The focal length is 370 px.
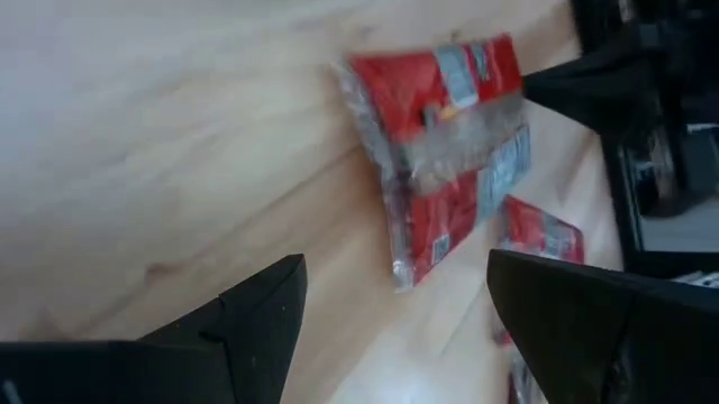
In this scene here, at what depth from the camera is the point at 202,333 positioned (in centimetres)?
6.3

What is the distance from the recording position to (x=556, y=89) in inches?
10.38

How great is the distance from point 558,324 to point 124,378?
7.3 cm

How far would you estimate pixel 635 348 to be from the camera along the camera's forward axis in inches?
2.12

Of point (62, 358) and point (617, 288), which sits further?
point (617, 288)

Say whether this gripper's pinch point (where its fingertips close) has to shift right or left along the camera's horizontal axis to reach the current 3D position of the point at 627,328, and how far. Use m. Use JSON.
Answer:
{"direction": "right", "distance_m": 0.032}

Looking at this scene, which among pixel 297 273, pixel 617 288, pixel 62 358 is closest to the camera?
pixel 62 358

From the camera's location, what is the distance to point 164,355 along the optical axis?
49mm

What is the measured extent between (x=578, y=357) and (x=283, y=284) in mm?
63

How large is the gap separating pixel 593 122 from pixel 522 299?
232mm

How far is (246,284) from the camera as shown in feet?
0.28

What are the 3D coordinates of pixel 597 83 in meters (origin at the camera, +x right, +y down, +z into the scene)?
(0.161, -0.084, 0.248)

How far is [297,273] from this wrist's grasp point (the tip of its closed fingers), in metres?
0.03

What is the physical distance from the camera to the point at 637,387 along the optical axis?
0.05 metres

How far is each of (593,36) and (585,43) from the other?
11mm

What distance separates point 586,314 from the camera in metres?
0.07

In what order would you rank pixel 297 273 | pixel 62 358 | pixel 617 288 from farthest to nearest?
pixel 297 273, pixel 617 288, pixel 62 358

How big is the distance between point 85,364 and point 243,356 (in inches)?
1.33

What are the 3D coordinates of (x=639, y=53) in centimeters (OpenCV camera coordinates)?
(17.3, -9.5, 22.5)

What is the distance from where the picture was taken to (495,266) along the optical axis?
9.9 centimetres

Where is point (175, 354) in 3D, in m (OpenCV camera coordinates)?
(-0.027, 0.021, 0.051)

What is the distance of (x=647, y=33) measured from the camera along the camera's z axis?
0.721 ft

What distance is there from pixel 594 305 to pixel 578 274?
0.01 m

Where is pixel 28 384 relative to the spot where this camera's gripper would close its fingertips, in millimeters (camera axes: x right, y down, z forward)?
(-45, 0, -72)

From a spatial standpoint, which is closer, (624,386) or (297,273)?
(624,386)
